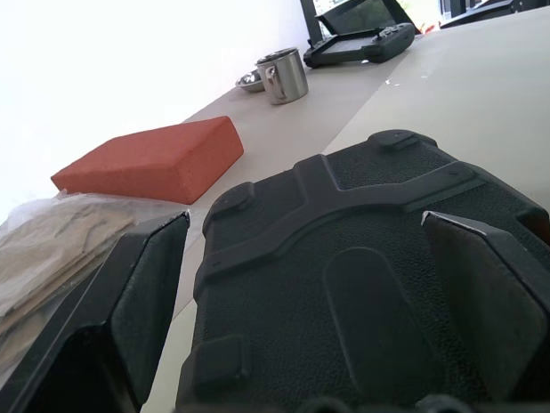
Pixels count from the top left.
Is the camera closer to the spot at [394, 318] than to the spot at [302, 82]? Reply YES or NO.
YES
Is the camera closer to the spot at [446, 253] than to the spot at [485, 211]? Reply YES or NO.
YES
How far does the camera sit from the spot at [451, 230], in mm? A rough figure will do. Write numbers in words.
eighty-eight millimetres
Work out how far the spot at [474, 286] is from the camera's viewpoint. Use mm. A rough figure will do. Write numbers in words.
seventy-eight millimetres
Measure how far the spot at [473, 274] and the spot at [485, 211] are from each other. Use mm. A rough figure will do. Write numbers in words.
forty-six millimetres
